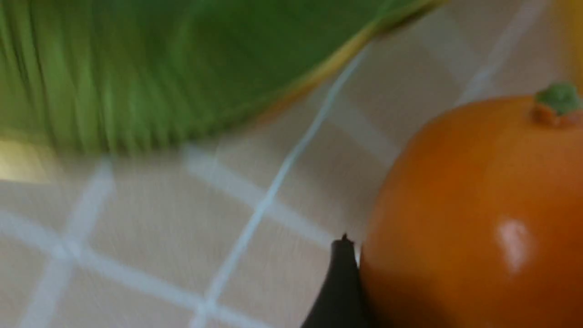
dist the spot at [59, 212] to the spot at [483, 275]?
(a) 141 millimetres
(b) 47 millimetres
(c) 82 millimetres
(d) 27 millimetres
a
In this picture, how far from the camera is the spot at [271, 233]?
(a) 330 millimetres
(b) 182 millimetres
b
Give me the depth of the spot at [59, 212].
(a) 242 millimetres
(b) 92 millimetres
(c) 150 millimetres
c
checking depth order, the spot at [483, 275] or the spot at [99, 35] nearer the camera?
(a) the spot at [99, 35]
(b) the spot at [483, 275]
b
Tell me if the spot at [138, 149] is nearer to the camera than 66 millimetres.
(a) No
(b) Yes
a
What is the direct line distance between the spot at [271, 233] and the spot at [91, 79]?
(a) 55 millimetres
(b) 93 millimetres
b
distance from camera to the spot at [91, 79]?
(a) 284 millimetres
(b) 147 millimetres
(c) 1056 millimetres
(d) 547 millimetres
b
